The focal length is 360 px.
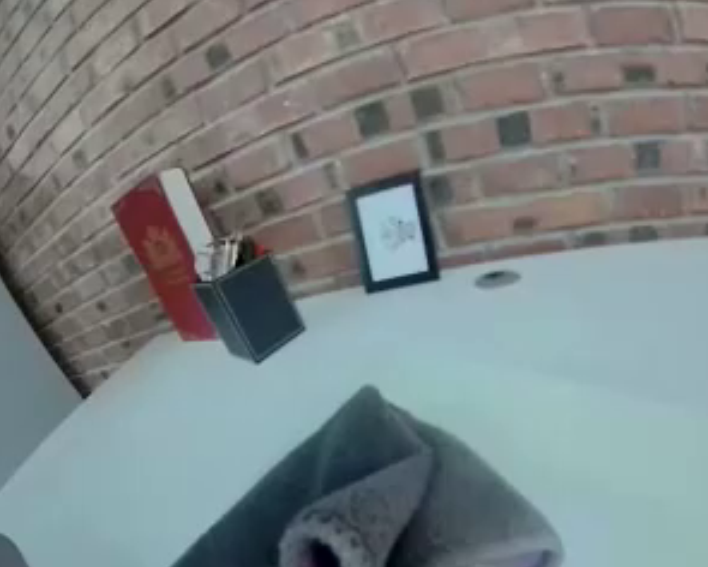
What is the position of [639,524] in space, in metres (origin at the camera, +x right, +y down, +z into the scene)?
(0.152, 0.118, 0.127)

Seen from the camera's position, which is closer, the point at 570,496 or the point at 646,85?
the point at 570,496

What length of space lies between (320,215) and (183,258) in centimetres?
21.8

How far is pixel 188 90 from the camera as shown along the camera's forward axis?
0.549 m

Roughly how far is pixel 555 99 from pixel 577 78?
4.0 centimetres

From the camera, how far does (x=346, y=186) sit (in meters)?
0.552

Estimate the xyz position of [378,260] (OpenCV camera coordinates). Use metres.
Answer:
(0.034, -0.034, 0.534)

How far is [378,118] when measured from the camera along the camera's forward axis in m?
0.502

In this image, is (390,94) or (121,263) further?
(121,263)

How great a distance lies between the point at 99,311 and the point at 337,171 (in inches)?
27.15

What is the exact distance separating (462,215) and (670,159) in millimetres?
307

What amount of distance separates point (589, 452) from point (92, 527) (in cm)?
44.3

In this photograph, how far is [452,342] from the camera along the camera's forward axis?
351 millimetres

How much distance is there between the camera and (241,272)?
0.434 m

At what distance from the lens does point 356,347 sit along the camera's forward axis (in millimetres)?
407

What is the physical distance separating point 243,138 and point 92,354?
0.766 meters

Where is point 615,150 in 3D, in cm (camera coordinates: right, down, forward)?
(34.0, -19.8, 42.5)

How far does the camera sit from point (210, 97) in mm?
546

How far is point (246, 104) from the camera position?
1.766 ft

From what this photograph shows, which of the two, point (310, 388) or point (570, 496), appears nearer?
point (570, 496)

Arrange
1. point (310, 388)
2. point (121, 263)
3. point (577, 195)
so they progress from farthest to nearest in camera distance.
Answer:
1. point (121, 263)
2. point (577, 195)
3. point (310, 388)

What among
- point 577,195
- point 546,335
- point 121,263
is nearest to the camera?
point 546,335

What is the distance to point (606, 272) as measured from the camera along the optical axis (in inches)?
15.15
